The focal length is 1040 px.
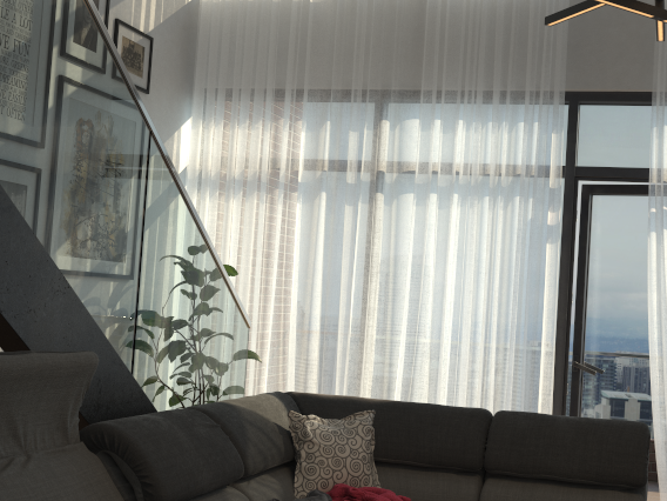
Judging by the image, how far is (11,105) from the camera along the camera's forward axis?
3051mm

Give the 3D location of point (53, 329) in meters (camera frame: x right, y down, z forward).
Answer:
(-0.85, 0.24, 3.23)

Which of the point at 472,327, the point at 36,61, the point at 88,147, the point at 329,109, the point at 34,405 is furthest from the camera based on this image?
the point at 329,109

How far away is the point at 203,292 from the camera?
432 centimetres

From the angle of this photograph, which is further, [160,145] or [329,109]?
[329,109]

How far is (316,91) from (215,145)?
72cm

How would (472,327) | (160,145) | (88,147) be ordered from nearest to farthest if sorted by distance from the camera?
(88,147), (160,145), (472,327)

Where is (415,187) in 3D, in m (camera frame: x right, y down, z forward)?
(0.48, -0.37, 6.08)

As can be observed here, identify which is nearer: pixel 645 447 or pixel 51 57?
pixel 51 57

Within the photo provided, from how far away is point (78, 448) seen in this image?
3.13 meters

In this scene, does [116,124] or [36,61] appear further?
[116,124]

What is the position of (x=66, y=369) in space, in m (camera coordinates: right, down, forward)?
(-0.76, 0.34, 3.03)

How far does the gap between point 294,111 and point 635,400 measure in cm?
266

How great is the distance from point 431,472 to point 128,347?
1373 mm

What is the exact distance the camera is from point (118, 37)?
5.78 meters

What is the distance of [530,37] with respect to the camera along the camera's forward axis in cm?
592

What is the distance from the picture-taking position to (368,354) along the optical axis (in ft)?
20.4

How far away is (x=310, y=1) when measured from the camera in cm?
630

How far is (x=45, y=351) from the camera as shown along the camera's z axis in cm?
298

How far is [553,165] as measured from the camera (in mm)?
5826

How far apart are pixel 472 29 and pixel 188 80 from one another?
72.4 inches

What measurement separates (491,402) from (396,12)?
2.40 metres

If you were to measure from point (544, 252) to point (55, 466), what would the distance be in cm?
363
